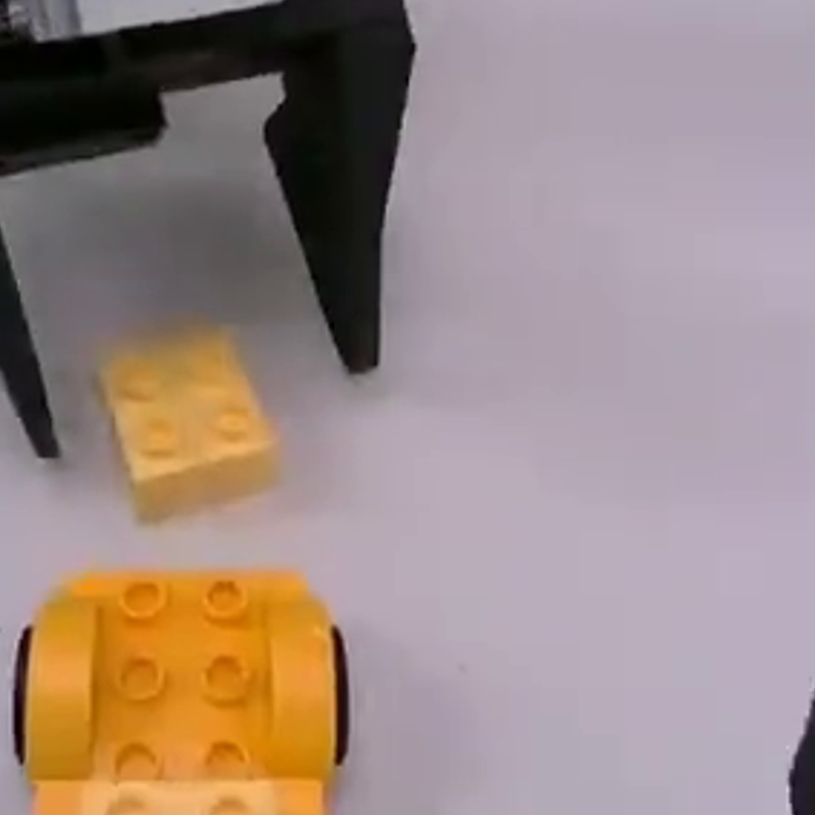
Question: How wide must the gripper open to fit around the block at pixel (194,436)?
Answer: 33 mm

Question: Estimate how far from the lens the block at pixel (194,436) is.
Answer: 254 mm

